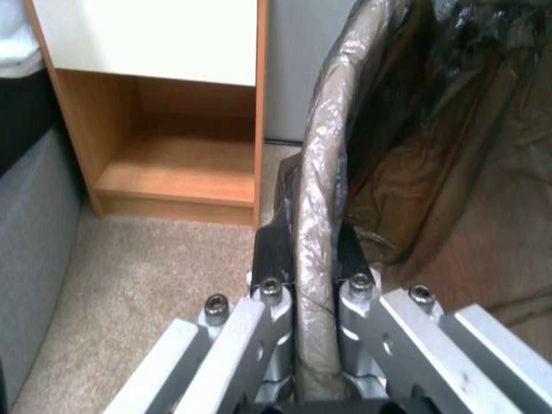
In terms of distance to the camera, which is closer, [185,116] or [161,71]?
[161,71]

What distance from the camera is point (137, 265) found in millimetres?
596

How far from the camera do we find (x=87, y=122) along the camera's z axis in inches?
23.20

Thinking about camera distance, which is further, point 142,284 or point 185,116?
point 185,116

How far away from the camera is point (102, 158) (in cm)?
64.9

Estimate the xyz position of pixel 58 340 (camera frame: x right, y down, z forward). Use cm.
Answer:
(-38.5, 17.8, 49.2)

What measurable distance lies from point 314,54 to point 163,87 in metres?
0.439

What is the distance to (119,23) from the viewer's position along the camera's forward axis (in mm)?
457

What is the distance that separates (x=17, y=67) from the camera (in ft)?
1.442

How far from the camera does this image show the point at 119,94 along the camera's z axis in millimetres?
697

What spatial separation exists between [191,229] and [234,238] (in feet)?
0.349

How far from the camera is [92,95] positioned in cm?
59.3

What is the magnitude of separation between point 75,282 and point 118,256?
0.085 meters

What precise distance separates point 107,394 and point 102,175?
0.375 meters

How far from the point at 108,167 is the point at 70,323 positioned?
0.286 m

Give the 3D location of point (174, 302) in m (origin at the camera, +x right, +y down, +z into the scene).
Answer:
(-0.196, 0.141, 0.552)

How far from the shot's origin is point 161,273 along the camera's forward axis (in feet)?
1.933

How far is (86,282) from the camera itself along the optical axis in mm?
562

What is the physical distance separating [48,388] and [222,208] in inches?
15.63

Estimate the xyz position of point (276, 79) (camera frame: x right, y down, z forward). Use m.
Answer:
(0.010, -0.275, 0.786)

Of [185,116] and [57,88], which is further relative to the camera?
[185,116]
